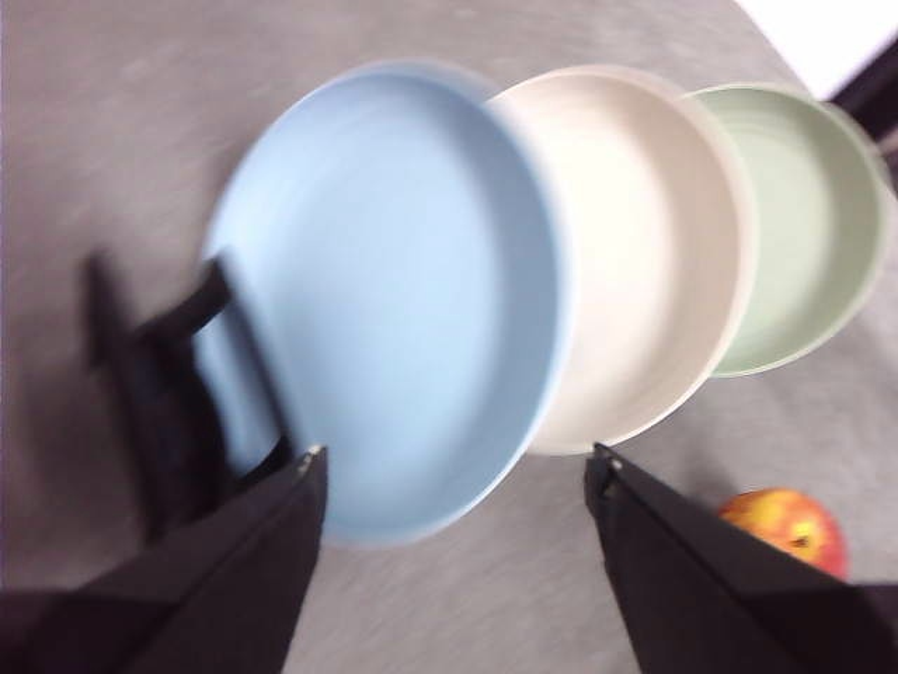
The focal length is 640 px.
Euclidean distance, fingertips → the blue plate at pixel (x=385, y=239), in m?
0.187 m.
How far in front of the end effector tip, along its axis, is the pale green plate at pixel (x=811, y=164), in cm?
33.0 cm.
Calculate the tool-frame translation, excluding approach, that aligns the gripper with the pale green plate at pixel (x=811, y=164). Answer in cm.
23.7 cm to the right, 3.0 cm up.
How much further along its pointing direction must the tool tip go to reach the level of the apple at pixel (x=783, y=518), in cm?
19.9 cm.
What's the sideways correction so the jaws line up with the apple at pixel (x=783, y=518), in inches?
7.5 in to the right.
